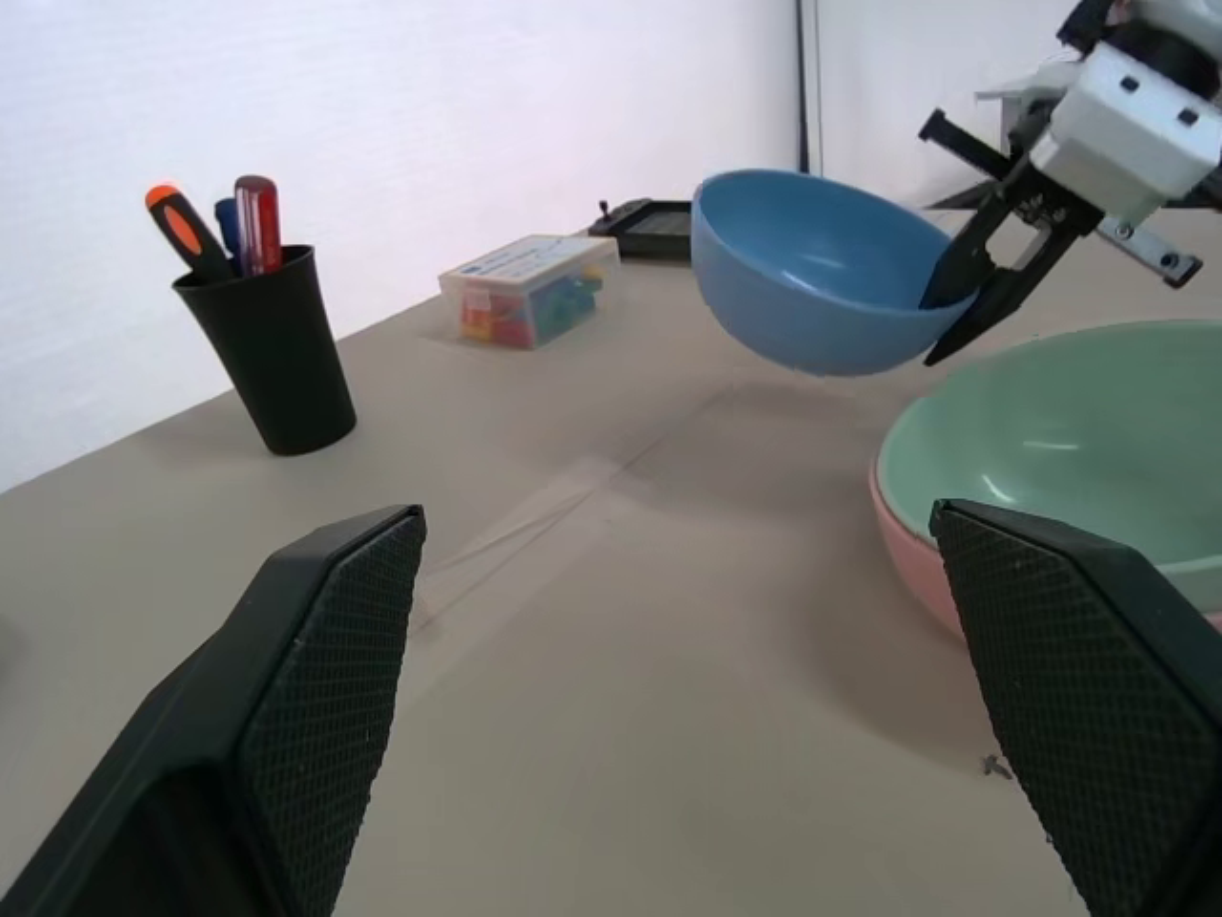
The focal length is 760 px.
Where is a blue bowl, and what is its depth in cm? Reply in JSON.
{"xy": [812, 266], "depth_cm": 41.2}
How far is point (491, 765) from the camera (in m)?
0.252
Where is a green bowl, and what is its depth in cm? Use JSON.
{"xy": [1089, 430], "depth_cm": 29.3}
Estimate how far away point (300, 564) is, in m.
0.076
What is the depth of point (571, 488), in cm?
40.0
